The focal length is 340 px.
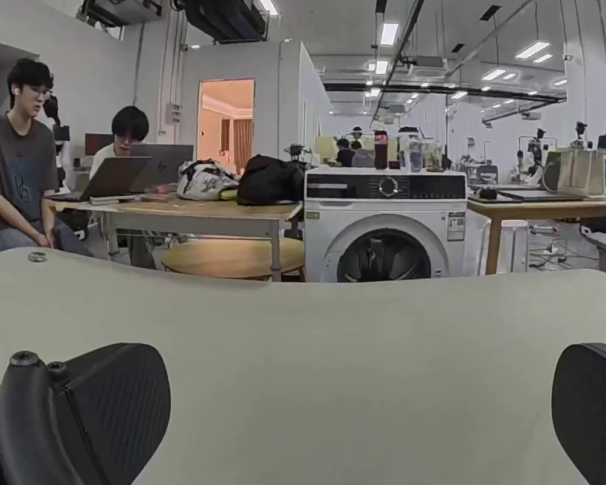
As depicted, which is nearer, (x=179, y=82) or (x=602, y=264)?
(x=602, y=264)

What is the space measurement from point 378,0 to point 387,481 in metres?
8.296

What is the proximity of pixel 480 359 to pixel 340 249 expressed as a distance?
2.527 feet

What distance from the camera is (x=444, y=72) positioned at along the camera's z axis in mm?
6834

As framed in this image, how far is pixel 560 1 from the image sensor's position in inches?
163.22

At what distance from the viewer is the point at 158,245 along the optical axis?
1.847m

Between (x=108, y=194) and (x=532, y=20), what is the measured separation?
27.957ft

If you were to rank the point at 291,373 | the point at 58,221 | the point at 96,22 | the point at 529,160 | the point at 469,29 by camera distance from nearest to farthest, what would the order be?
the point at 291,373, the point at 58,221, the point at 96,22, the point at 529,160, the point at 469,29

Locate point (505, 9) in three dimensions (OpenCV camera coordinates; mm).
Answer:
(4714, -5429, 5806)

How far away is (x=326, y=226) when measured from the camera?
120.4 centimetres

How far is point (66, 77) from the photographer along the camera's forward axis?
3980mm

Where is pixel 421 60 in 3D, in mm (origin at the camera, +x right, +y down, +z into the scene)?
(2652, -4142, 6721)

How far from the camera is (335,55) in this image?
7.125 m

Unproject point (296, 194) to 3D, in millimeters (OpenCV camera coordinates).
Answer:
(-25, -162, 1170)

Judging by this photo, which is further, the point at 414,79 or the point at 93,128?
the point at 414,79

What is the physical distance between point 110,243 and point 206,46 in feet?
18.672

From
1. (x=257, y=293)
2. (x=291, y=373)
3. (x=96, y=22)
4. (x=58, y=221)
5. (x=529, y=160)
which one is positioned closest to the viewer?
(x=291, y=373)

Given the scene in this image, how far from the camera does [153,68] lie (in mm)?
5234

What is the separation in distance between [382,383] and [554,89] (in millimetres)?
8487

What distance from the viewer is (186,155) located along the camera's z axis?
154.3 centimetres

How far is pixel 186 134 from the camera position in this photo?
6074 mm

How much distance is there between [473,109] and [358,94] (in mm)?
2697

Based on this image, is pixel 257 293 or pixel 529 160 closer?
pixel 257 293
